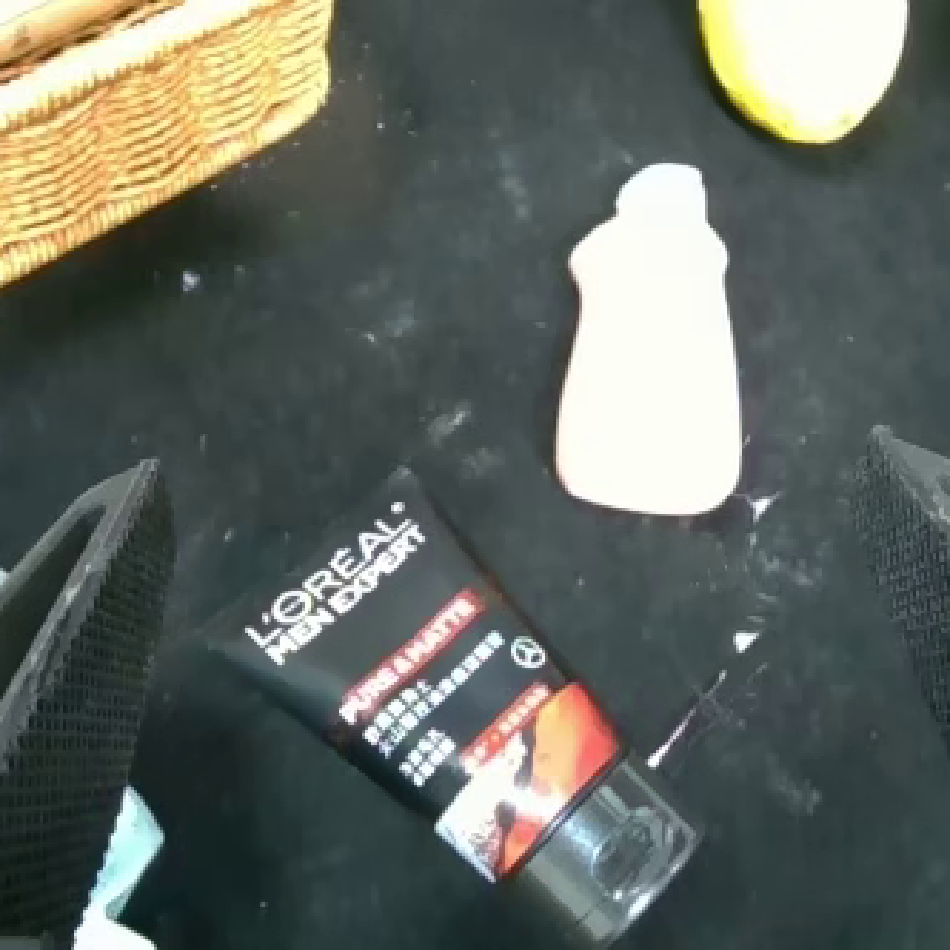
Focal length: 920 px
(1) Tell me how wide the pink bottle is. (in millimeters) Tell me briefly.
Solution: Around 50 mm across.
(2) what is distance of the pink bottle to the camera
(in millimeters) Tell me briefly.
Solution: 275 mm from the camera.
